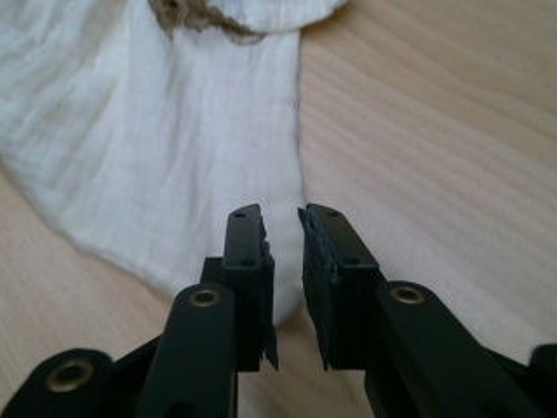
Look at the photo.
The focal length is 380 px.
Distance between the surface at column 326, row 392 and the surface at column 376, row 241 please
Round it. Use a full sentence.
The Euclidean distance from the surface at column 326, row 392 to the surface at column 376, row 241 measures 5cm.
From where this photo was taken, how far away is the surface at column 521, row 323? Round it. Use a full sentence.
Relative to the camera, the surface at column 521, row 323 sits at a depth of 12cm.
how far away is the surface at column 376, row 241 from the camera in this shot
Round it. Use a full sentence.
The surface at column 376, row 241 sits 13cm from the camera.
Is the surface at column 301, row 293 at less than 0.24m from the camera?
Yes
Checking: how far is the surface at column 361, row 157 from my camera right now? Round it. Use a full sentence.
Along the camera's viewing axis, the surface at column 361, row 157 is 15cm out.
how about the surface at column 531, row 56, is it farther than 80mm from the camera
Yes
